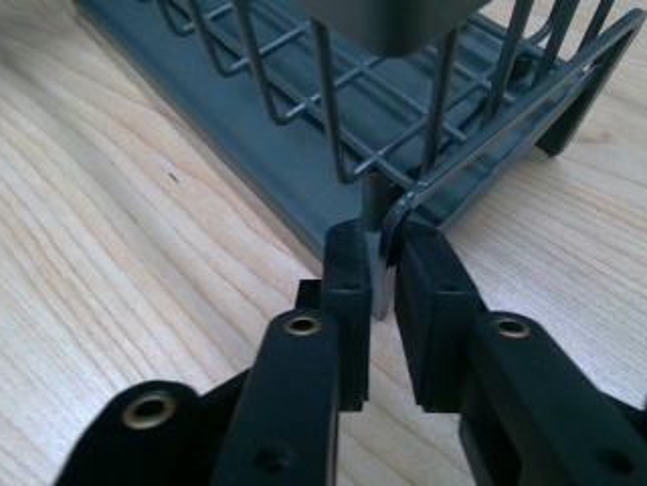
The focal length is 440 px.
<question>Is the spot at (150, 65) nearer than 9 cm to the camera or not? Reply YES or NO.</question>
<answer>NO.</answer>
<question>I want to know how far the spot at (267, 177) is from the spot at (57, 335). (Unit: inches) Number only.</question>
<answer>3.4</answer>
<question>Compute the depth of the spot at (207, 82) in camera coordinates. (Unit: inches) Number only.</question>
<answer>6.8</answer>
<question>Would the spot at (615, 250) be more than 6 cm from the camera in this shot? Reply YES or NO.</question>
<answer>YES.</answer>
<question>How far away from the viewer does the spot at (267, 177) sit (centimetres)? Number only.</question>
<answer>14.1</answer>
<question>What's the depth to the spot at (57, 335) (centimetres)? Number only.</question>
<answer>14.7</answer>
